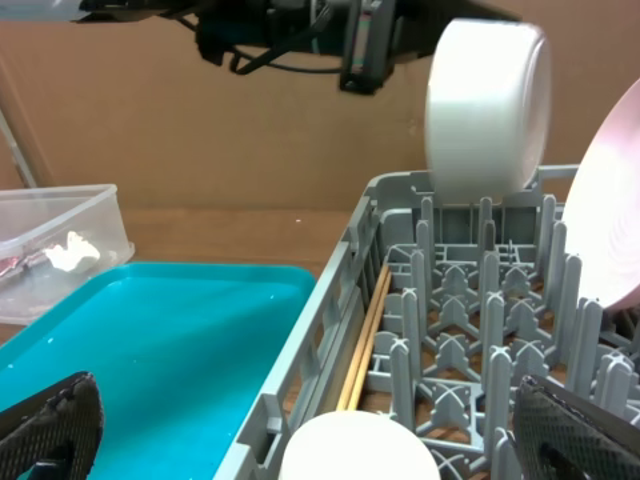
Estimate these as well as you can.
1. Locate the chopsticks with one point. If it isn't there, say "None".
x=366, y=327
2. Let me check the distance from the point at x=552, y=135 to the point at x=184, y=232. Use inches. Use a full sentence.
As the crow flies, the point at x=552, y=135 to the point at x=184, y=232 is 20.8 in.
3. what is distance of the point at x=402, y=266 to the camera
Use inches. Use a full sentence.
Relative to the camera, the point at x=402, y=266 sits at a depth of 18.0 in.
